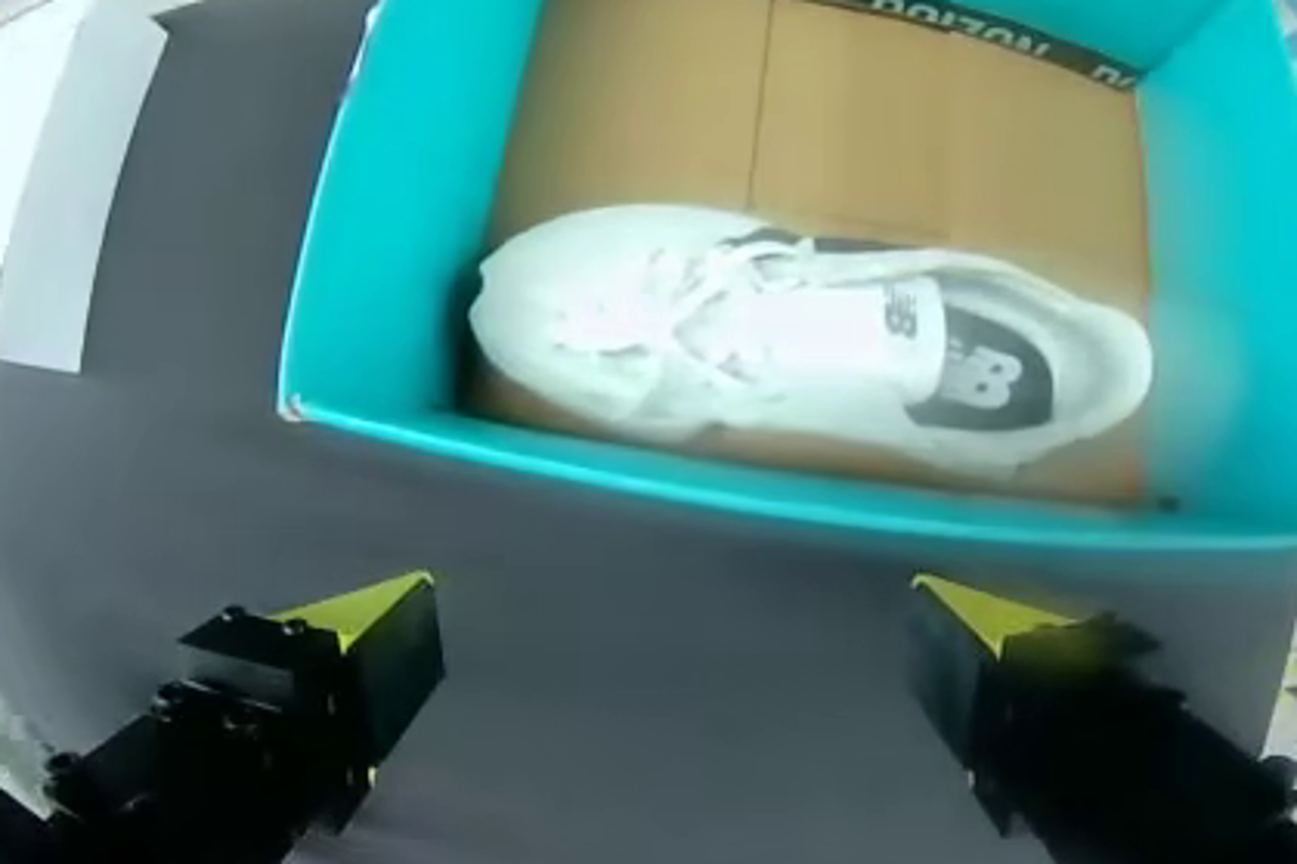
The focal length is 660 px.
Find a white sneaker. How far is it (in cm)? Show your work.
Position in the image: (673, 320)
Endpoints: (802, 431), (821, 240)
Span in the image = sqrt((821 - 802)^2 + (431 - 240)^2) = 192 px
Real span ≈ 7.3 cm
Depth = focal length * real span / span in the image = 660 * 7.3 / 192 = 25.1 cm
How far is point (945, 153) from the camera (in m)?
0.34
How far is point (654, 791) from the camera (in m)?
0.31
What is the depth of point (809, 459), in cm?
31.0
